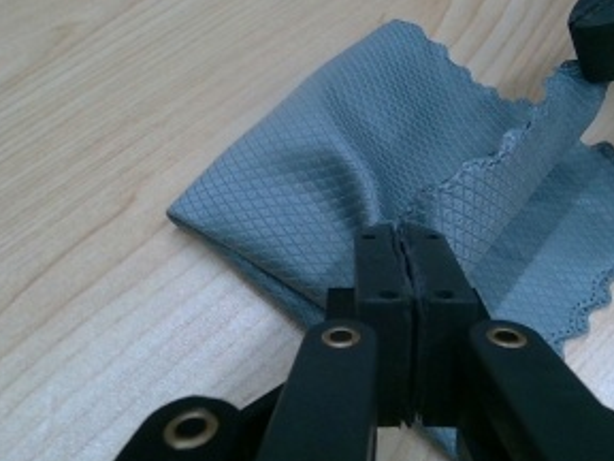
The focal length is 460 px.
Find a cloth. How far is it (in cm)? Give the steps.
Location: (346, 173)
Opposite edges: (303, 84), (590, 313)
Size in the image = sqrt((590 - 303)^2 + (313 - 84)^2) = 367 px
True size ≈ 12.1 cm
Distance = focal length * true size / size in the image = 460 * 12.1 / 367 = 15.2 cm
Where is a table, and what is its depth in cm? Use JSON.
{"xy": [58, 195], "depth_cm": 15.5}
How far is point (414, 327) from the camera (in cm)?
8.1
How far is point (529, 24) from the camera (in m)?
0.21
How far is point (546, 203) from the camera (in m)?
0.16
